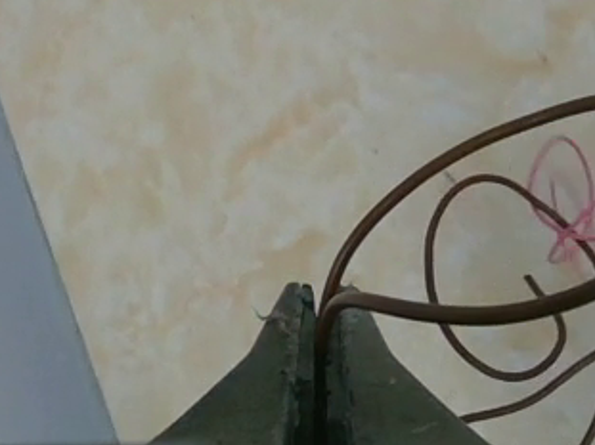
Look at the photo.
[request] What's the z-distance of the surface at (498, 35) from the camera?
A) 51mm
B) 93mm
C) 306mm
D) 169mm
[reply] C
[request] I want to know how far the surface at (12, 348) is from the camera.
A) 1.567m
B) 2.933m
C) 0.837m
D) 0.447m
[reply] D
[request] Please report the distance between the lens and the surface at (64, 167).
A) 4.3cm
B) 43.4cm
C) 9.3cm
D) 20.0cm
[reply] B
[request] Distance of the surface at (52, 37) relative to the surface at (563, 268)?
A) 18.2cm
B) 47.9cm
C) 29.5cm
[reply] C
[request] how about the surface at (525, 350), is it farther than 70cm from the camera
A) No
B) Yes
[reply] A
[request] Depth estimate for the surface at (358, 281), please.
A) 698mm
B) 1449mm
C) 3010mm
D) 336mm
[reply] D
